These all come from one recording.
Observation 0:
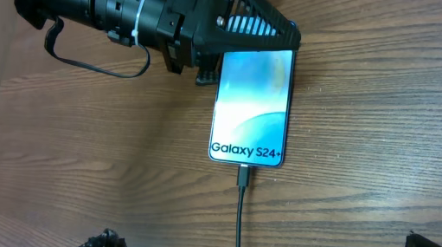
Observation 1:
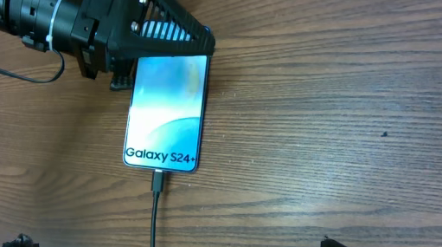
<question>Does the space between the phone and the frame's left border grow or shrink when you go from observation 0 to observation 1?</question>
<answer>shrink</answer>
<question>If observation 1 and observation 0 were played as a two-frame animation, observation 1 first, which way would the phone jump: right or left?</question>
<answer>right</answer>
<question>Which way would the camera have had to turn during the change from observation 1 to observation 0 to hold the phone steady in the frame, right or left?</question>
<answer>right</answer>
